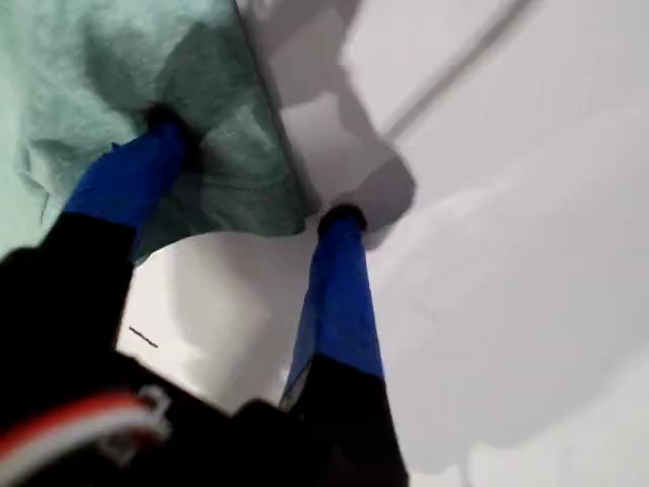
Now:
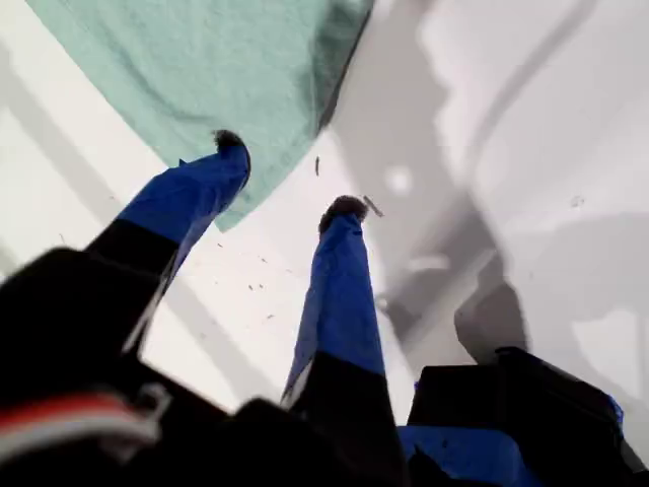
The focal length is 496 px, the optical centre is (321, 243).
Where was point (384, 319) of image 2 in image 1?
hidden
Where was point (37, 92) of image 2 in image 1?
out of view
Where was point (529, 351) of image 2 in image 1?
hidden
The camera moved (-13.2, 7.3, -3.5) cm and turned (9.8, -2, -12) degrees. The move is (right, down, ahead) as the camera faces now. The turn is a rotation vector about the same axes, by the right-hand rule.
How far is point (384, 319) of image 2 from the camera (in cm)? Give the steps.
Match in image 1: hidden, so can't triangulate
Depth ~ 30.4 cm
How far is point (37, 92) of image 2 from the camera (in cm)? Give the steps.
Match in image 1: out of view, so can't triangulate
Depth ~ 33.6 cm
